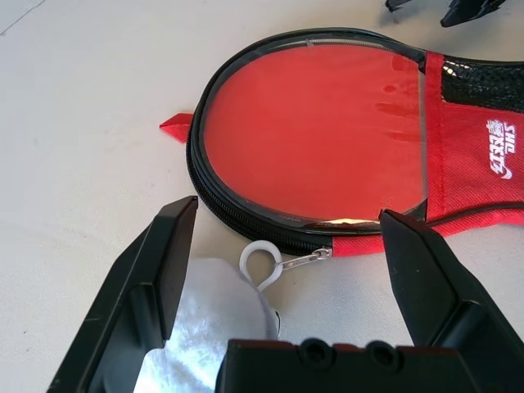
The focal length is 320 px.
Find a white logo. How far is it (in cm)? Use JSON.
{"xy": [503, 134], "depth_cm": 20.0}
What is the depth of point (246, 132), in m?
0.232
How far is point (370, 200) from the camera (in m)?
0.198
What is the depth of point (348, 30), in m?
0.253
